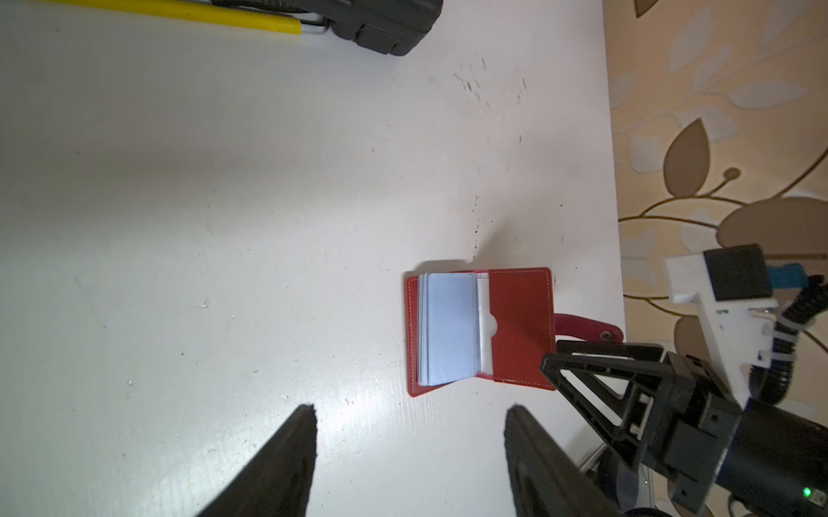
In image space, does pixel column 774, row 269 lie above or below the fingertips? above
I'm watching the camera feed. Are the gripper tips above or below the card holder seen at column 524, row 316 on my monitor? below
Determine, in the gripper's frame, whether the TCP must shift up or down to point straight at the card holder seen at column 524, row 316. down
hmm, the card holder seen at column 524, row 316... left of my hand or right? right
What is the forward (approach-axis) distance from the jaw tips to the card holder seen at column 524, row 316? 0.148 m
